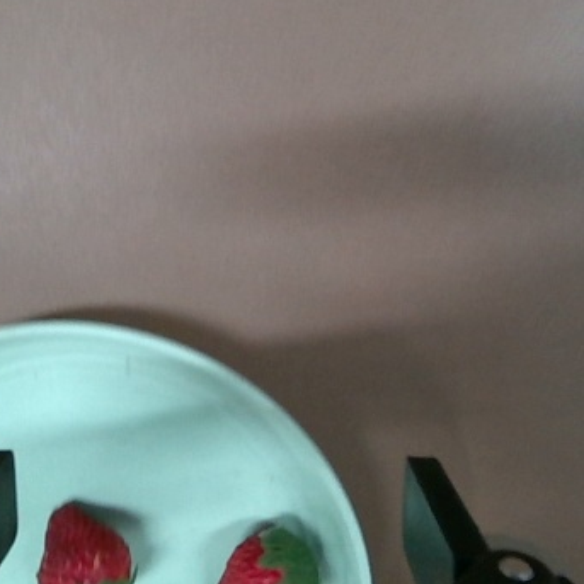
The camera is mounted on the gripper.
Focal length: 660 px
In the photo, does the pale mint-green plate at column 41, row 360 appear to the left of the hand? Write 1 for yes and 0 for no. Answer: 1
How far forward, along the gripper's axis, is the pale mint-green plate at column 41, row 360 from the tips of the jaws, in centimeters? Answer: About 6.1 centimeters
